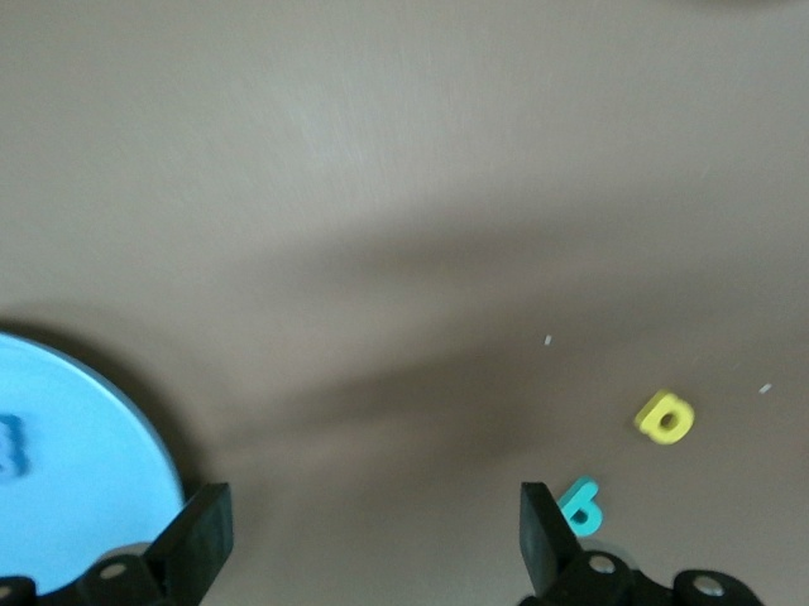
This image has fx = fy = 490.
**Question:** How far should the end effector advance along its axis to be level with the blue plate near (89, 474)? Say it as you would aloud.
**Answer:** Nine centimetres

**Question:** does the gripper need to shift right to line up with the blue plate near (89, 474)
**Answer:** No

